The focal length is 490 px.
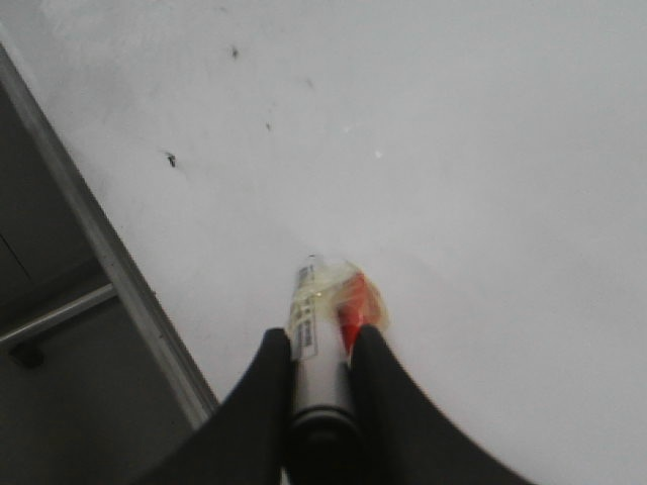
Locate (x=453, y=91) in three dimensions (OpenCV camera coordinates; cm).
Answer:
(4.9, -5.4, 19.2)

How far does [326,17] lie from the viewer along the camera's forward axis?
23.3 cm

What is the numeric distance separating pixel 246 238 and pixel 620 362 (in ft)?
0.540

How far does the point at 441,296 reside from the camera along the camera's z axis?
0.186 m

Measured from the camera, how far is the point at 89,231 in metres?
0.320

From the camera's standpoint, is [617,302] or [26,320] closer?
[617,302]

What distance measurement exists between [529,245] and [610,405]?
0.179 ft

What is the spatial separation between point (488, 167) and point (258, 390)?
0.130m

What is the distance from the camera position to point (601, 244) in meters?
0.159

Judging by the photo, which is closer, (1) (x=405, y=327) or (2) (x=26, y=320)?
(1) (x=405, y=327)

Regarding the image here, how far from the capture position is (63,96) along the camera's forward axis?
37.0 cm

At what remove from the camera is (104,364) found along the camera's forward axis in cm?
120.6

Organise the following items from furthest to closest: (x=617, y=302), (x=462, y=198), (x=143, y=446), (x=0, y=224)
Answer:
(x=143, y=446) → (x=0, y=224) → (x=462, y=198) → (x=617, y=302)

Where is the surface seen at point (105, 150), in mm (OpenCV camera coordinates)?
(-146, -54, 329)

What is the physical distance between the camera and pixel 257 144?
0.818 ft

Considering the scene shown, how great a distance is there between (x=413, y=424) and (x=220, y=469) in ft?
0.096

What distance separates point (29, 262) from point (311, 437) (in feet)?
4.019

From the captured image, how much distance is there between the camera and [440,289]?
0.187 m

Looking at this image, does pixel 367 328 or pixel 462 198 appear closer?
pixel 367 328

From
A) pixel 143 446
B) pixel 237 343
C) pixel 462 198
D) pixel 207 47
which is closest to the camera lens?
pixel 462 198

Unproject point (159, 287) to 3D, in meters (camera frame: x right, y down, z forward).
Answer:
(-0.095, 0.031, 0.281)

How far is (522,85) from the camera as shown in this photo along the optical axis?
0.584 ft

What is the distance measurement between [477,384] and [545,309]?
35 millimetres
